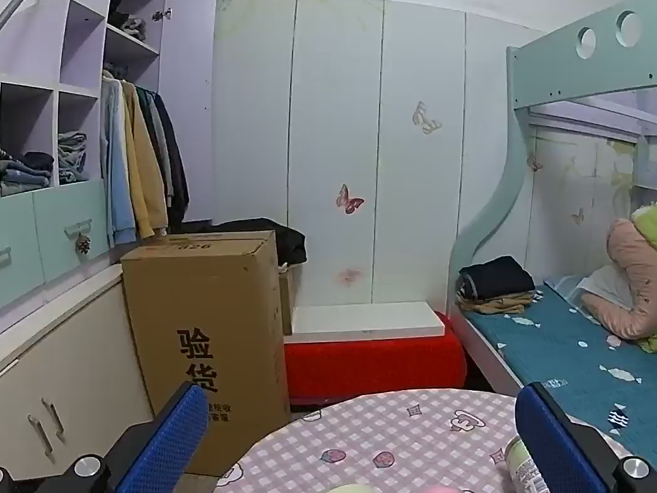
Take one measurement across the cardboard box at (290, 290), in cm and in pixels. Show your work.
Actual span ~ 27.3 cm
Edge pixels: (290, 266), (290, 334)
Span in pixels = 334 - 266 = 68 px
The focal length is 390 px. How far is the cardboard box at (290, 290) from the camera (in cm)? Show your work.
Depth = focal length * actual span / span in pixels = 390 * 27.3 / 68 = 156.6 cm
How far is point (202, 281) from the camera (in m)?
1.007
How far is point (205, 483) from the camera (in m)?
1.191
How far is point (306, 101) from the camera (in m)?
1.561
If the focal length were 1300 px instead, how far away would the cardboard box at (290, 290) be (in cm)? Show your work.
Depth = focal length * actual span / span in pixels = 1300 * 27.3 / 68 = 521.9 cm
